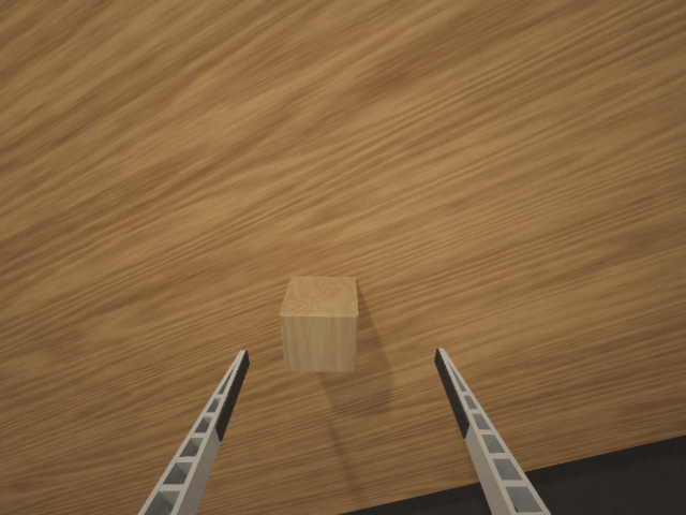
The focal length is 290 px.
### Current distance from fingertips to the cube near (319, 324)? Roughly is fine.
1 in.

### Would moving the gripper 1 in in its pointing direction leave it still before the spot at pixel (174, 15)?
Yep.

### Lateral offset direction of the spot at pixel (174, 15) relative to the TCP: left or right?
Left.

### how far left or right do the fingers have to go to be in line with the spot at pixel (659, 55)
Roughly is fine.
Right: 7 in.

### what is distance of the spot at pixel (326, 349) to the camera
Roughly is fine.
7 in.

### Which vertical way does the arm shift, in its camera's picture, to aim straight at the spot at pixel (174, 15)?
Up.

